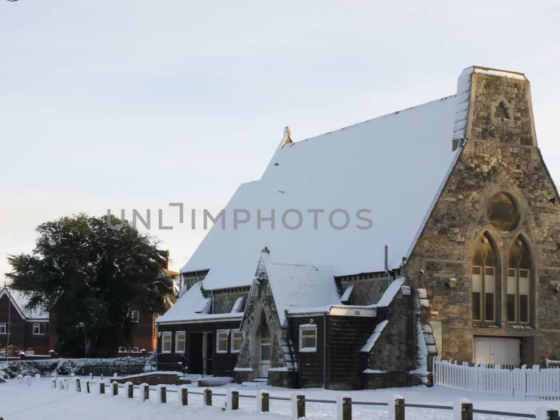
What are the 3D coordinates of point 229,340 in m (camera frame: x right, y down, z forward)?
(-2.44, 6.35, 43.86)

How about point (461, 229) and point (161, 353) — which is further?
point (161, 353)

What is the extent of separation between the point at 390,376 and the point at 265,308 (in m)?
6.13

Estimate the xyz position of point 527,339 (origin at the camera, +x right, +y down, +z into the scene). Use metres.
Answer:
(10.56, 5.54, 39.16)

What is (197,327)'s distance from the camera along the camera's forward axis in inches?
1826

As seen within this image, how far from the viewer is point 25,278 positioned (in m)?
62.2

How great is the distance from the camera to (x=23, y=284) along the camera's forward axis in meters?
62.4

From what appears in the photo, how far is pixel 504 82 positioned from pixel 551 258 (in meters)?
7.86

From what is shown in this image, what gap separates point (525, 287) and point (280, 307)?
35.7ft

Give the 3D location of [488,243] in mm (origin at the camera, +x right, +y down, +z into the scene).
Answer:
(8841, 1433, 38824)

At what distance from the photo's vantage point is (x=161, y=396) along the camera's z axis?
2855 cm

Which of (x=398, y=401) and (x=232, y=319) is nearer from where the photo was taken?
(x=398, y=401)

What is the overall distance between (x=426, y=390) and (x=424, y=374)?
1378mm

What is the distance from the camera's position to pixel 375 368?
34791 mm

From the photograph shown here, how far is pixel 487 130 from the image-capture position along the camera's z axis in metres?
38.6

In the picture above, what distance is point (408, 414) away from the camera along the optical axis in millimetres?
23519

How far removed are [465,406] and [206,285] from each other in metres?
29.6

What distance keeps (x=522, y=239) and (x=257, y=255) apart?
12.4 meters

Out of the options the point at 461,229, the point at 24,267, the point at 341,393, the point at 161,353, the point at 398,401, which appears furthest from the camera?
the point at 24,267

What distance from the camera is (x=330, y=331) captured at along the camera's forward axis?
34.9 m

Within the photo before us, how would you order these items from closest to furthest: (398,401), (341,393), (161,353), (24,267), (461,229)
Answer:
(398,401), (341,393), (461,229), (161,353), (24,267)

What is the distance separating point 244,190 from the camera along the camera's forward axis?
51720 mm

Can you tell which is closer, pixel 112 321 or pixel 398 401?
pixel 398 401
